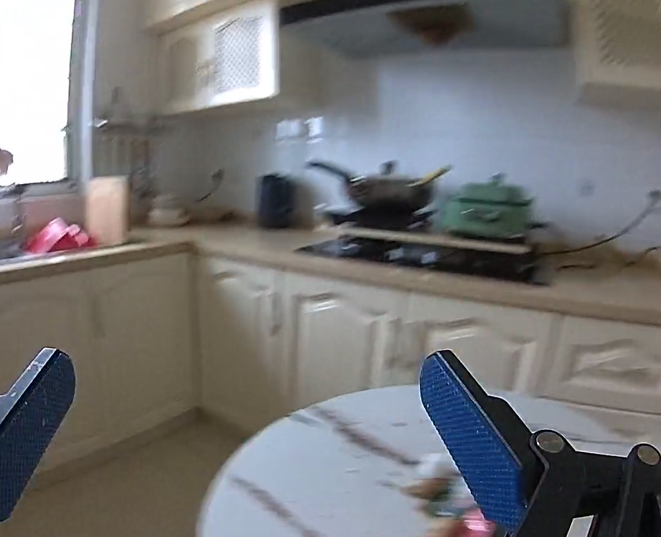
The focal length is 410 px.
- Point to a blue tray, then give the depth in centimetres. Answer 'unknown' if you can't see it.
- unknown
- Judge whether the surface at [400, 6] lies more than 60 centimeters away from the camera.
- yes
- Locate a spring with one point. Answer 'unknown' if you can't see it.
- unknown
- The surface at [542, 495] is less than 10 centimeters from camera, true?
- yes
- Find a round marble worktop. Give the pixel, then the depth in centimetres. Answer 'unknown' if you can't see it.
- [316, 505], 39.4 centimeters
